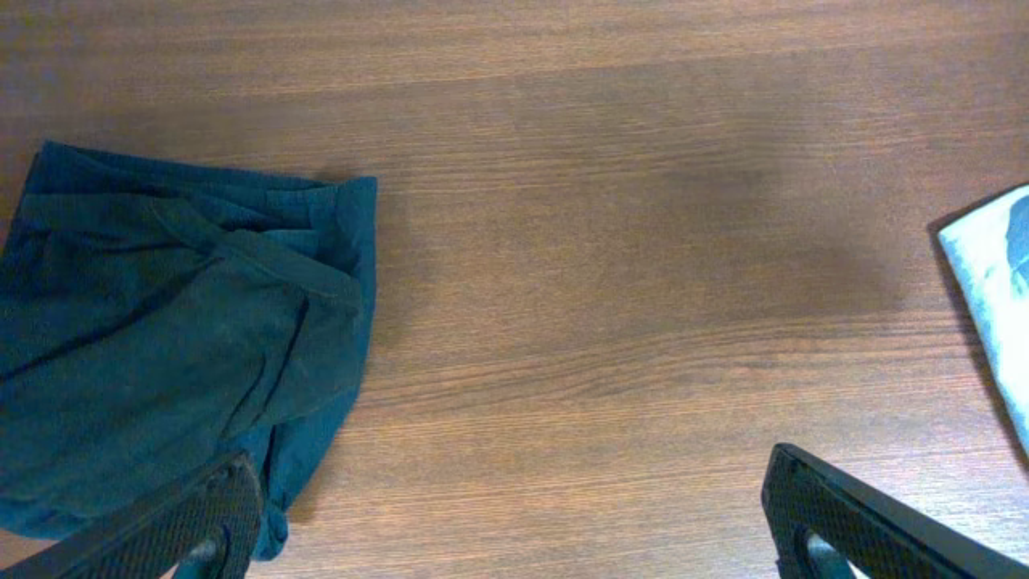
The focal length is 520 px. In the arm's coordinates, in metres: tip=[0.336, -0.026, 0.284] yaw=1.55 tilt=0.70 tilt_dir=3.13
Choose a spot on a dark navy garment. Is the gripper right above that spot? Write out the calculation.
Dark navy garment: at (161, 354)
Where the gripper would land: (514, 435)
Error right in the image ≈ -0.209 m
Error up in the image ≈ 0.045 m
Image right, in the arm's axes = (cos(yaw), sin(yaw)) = (cos(1.55), sin(1.55)) = (0.021, 1.000)
Image up, in the arm's axes = (-sin(yaw), cos(yaw)) = (-1.000, 0.021)
Move = error right × image right + error up × image up = -0.209 × (0.021, 1.000) + 0.045 × (-1.000, 0.021) = (-0.049, -0.208) m
New position = tip + move = (0.336, -0.026) + (-0.049, -0.208) = (0.287, -0.234) m
Distance to move = √((-0.049)² + (-0.208)²) = 0.214 m
Lined up (within 0.02 m)? 0.214 ≥ 0.02, so no
